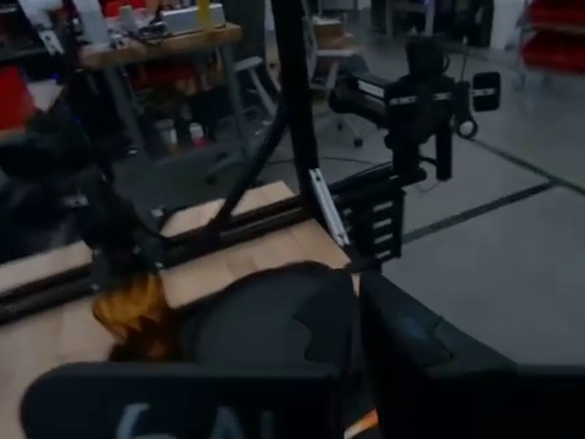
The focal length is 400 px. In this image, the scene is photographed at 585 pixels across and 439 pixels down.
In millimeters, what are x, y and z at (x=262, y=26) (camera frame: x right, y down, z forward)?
(-175, -1164, 2401)

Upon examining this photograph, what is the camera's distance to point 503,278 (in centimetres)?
163.3

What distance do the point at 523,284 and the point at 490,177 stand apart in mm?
917

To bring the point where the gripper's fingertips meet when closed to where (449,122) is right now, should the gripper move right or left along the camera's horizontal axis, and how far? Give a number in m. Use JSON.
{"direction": "right", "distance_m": 0.252}

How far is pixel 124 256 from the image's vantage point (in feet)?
2.135

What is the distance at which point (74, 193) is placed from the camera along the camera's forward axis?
1.576ft

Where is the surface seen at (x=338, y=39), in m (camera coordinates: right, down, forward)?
(0.330, -1.282, 2.800)

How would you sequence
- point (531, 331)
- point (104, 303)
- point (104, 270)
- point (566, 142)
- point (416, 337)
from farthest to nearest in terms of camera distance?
point (566, 142), point (531, 331), point (104, 270), point (104, 303), point (416, 337)

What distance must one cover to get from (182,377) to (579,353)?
5.518ft

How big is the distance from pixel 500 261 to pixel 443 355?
190.7 cm

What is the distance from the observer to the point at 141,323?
536mm

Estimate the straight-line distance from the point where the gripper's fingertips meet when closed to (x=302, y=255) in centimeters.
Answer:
61.9

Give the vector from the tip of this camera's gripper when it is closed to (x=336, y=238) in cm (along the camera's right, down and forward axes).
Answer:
(6.5, 1.5, 62.5)

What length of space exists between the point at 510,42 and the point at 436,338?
5245 millimetres

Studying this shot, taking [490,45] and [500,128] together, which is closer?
[500,128]

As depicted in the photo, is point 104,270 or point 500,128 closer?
point 104,270

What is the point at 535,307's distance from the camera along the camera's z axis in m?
1.480

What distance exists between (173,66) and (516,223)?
7.632 feet

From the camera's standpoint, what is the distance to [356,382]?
1.594 feet

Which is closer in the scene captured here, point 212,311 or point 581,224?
point 212,311

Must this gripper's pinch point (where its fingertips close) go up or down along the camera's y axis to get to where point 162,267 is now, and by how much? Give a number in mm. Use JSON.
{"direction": "down", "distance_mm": 67}

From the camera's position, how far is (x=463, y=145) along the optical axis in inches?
105.18

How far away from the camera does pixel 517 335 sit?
1.396 m

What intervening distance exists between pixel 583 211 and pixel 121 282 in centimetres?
219.9

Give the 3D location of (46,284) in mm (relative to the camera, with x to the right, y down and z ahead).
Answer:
(-437, 117, 739)

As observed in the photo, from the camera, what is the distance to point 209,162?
2.613 meters

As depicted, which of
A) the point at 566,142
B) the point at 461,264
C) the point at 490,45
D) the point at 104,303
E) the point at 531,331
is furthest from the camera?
the point at 490,45
